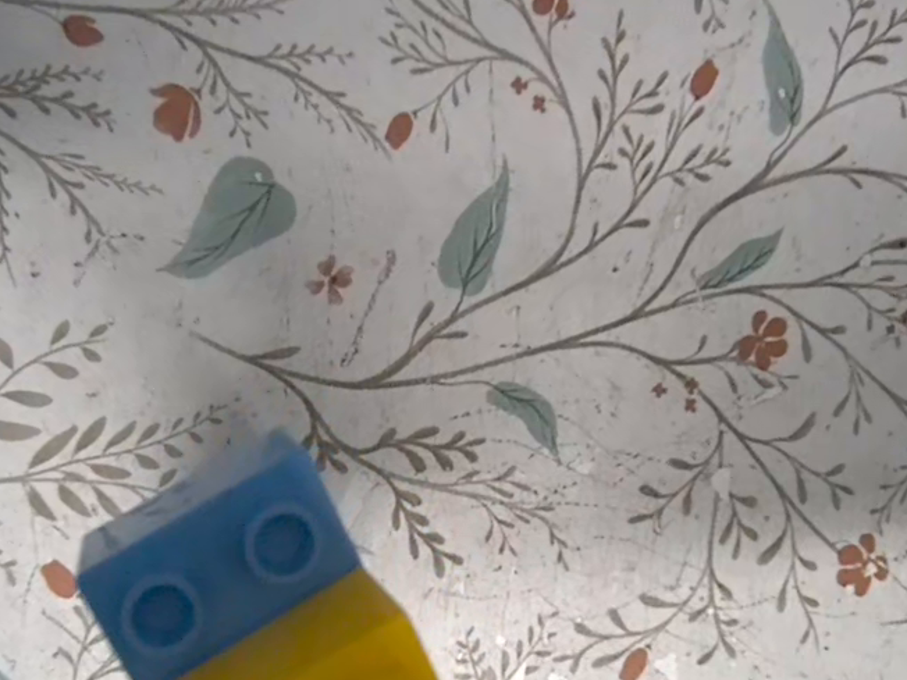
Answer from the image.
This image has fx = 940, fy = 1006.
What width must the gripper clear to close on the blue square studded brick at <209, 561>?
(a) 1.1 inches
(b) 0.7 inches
b

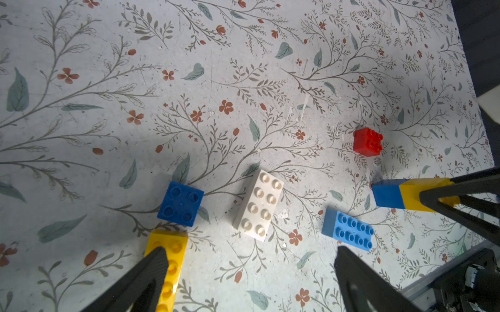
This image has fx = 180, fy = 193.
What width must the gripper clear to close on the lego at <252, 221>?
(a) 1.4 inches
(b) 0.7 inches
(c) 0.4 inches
a

